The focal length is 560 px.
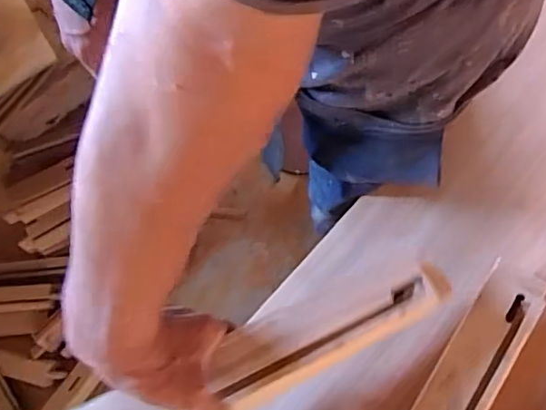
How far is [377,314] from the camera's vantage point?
476mm

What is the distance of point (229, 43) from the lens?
251 millimetres

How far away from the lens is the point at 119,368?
1.220ft

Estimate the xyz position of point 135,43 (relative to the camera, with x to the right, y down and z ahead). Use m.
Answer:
(-0.062, -0.074, 0.276)

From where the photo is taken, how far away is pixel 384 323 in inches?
18.73

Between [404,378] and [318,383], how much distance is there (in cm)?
8.7

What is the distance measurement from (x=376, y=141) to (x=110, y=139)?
11.07 inches

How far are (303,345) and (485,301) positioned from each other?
0.185 meters

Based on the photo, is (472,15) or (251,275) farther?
(251,275)

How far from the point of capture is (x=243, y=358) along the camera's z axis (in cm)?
45.2

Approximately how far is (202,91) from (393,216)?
1.268 ft

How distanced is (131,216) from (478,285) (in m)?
0.395

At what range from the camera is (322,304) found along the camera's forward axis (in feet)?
1.635

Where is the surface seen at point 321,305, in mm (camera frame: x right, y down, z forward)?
(45, 92, 497)

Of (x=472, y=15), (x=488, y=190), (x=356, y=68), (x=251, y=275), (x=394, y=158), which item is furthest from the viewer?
(x=251, y=275)

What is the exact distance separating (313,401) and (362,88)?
0.309 metres

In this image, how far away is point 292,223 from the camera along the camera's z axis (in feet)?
4.355

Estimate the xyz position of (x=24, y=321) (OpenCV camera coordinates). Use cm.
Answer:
(-53.4, 25.8, 125.2)

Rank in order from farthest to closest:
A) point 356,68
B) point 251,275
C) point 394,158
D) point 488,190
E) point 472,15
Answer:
point 251,275
point 488,190
point 394,158
point 356,68
point 472,15

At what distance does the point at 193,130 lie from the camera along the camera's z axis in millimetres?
285

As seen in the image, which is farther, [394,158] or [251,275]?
[251,275]

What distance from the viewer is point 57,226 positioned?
128.6 centimetres
